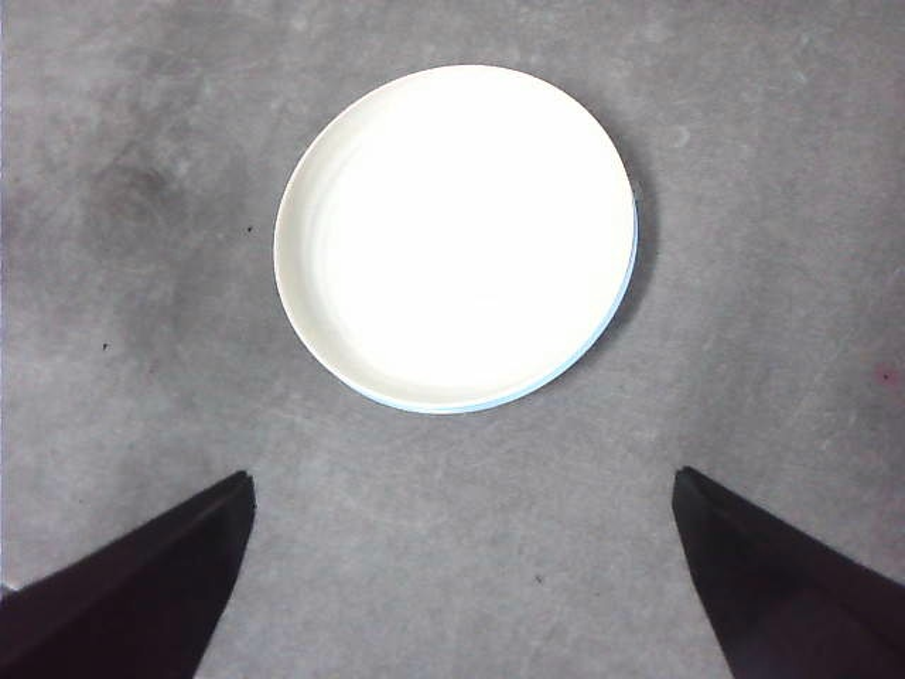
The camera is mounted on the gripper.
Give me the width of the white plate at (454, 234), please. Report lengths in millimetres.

Just about 209mm.

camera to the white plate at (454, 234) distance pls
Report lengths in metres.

Looks like 0.38m.

